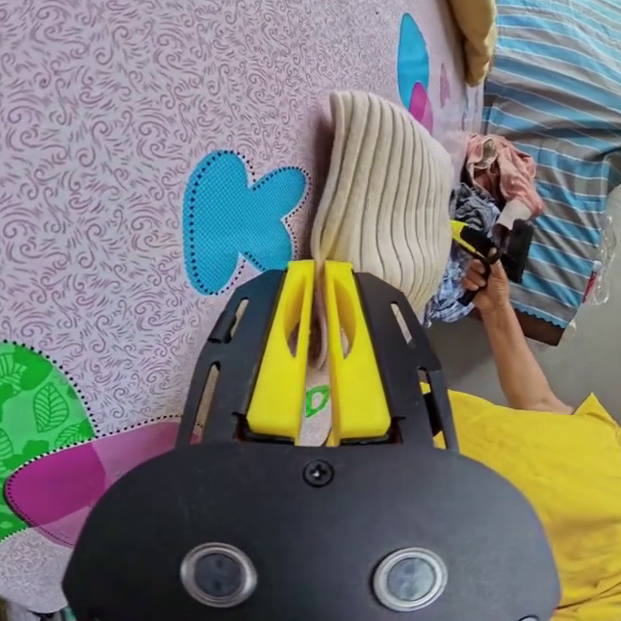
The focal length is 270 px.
[request] Depth comparison between the spot at column 74, row 350 and the spot at column 285, row 90: which is farther?
A. the spot at column 74, row 350
B. the spot at column 285, row 90
[reply] B
[request] What's the camera's distance to the spot at column 545, row 244?
A. 491 mm
B. 1037 mm
C. 232 mm
[reply] B
[request] Depth check: which is nearer the camera, the spot at column 176, row 58 or the spot at column 314, row 177?
A. the spot at column 176, row 58
B. the spot at column 314, row 177
[reply] A
[request] Checking: how far is the spot at column 112, row 322 from my camera right now?
A. 236 mm
B. 115 mm
C. 56 mm
D. 27 mm
[reply] B
[request] Can you measure the spot at column 285, row 90 to the spot at column 74, row 350?
A. 195 mm
B. 364 mm
[reply] A
[request] Find the depth of the spot at column 151, row 313.
A. 132 mm
B. 282 mm
[reply] A
[request] For the log: distance between the spot at column 176, row 58 and the spot at column 112, row 322?
A. 1315 mm
B. 611 mm
C. 284 mm
D. 132 mm
[reply] D
